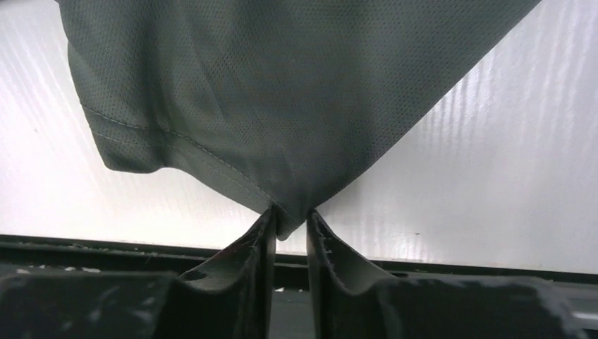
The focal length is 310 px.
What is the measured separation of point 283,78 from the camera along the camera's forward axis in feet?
0.379

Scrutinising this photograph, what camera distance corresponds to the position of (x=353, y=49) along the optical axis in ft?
0.346

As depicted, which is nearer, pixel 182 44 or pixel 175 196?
pixel 182 44

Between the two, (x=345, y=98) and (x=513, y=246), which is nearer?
(x=345, y=98)

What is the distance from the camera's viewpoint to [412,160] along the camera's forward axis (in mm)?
126

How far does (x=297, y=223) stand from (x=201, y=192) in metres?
0.053

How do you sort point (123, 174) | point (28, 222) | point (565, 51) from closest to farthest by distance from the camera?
point (565, 51) → point (123, 174) → point (28, 222)

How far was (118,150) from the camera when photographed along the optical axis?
132mm

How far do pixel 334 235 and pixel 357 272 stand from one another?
3.1 cm

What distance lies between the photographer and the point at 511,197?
0.126m

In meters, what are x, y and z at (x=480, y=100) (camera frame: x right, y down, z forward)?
(0.066, -0.026, 0.110)

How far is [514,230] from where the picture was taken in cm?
13.3

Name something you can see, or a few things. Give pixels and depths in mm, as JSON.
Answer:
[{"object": "grey t-shirt", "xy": [282, 92], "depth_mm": 118}]

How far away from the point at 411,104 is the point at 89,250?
8.43 inches

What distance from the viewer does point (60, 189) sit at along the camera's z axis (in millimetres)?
175

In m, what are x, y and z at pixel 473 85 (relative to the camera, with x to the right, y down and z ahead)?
(0.063, -0.031, 0.109)

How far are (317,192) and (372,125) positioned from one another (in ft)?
0.127

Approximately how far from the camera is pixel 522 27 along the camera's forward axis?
3.84 inches
